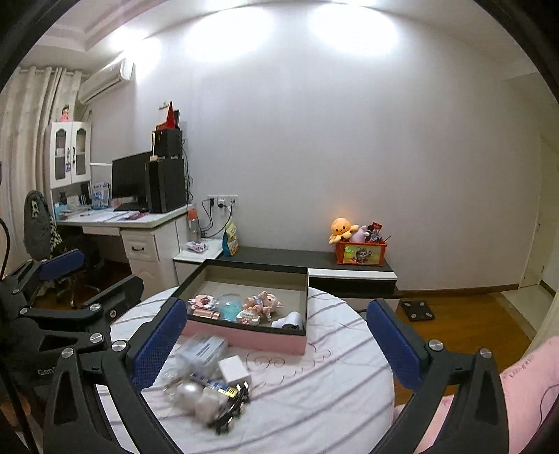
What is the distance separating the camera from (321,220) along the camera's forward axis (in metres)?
1.494

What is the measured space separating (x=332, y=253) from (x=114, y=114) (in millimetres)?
2452

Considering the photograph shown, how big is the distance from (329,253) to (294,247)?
0.871 feet

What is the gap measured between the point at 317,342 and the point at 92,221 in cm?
169.7

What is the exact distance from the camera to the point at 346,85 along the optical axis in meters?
1.166

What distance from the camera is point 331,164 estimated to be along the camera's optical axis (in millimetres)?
1365

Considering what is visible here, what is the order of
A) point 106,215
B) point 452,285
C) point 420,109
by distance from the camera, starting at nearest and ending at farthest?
point 420,109
point 106,215
point 452,285

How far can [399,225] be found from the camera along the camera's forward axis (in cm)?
141.2

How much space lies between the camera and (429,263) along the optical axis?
146.0 cm

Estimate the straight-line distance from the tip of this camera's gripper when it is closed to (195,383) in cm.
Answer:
23.8

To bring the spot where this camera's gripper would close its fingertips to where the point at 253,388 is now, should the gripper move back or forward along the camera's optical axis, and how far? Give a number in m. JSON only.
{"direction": "forward", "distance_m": 0.140}

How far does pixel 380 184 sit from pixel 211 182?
1.227 meters

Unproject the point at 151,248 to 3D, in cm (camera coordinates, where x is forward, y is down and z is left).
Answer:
(115.0, 5.5, 74.5)

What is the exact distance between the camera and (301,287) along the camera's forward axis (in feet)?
1.744

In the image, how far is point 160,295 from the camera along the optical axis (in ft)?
1.579

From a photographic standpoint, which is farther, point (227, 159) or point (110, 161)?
point (110, 161)

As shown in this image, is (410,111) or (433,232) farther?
(433,232)

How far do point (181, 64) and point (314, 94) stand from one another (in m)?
1.158

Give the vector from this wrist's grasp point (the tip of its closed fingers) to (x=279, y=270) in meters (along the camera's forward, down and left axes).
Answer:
(0.417, 0.042, -0.012)

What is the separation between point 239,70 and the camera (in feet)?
4.009

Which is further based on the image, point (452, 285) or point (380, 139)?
point (452, 285)

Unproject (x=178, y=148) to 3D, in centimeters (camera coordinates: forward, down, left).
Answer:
(132.8, -64.3, 68.7)

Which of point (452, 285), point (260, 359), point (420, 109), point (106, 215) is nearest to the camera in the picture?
point (260, 359)

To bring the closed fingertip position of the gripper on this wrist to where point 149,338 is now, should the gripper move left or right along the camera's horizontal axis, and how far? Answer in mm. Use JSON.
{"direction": "left", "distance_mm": 52}

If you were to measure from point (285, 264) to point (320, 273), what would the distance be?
0.236 metres

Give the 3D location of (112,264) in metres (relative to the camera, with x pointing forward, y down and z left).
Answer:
(2.005, 0.294, 1.909)

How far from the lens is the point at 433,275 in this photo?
1.483 m
